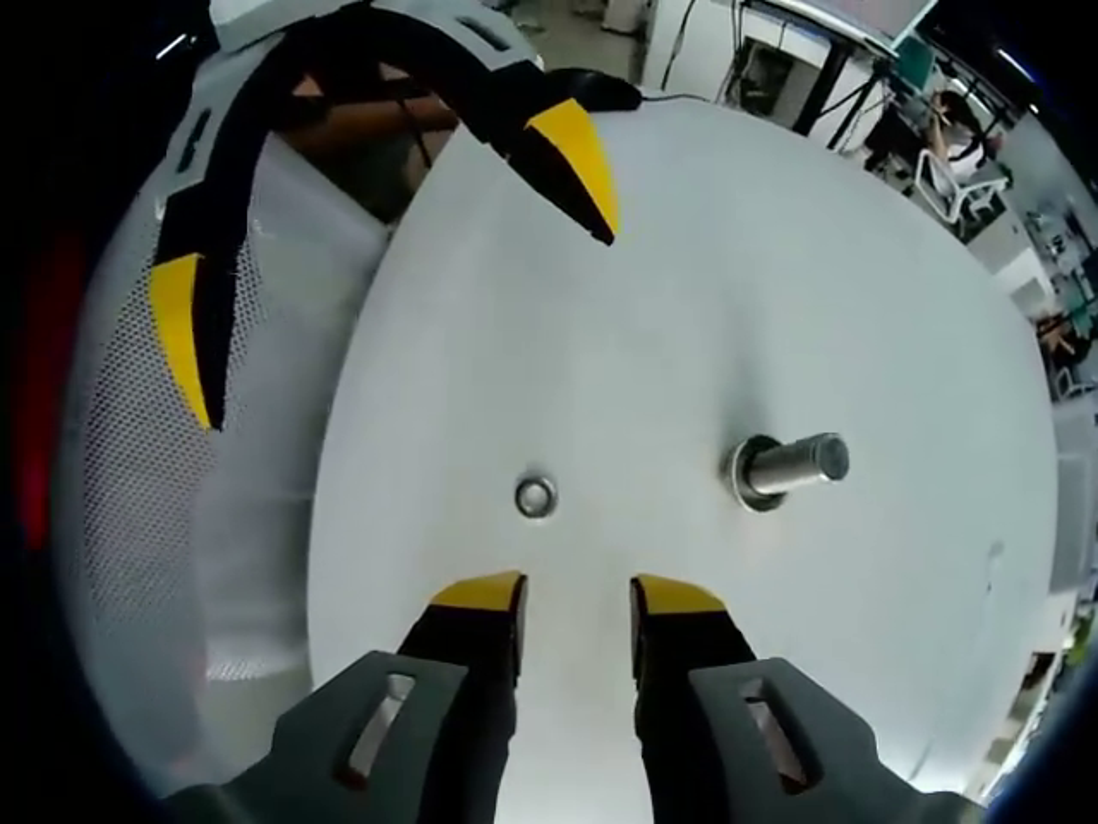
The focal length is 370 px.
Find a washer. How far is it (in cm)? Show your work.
Location: (536, 500)
Endpoints: (536, 474), (536, 519)
Apparent span = 519 - 474 = 45 px
True span ≈ 2.0 cm
Distance = focal length * true span / apparent span = 370 * 2.0 / 45 = 16.4 cm
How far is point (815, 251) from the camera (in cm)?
19.9
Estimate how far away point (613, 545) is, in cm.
15.3
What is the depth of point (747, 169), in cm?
21.9
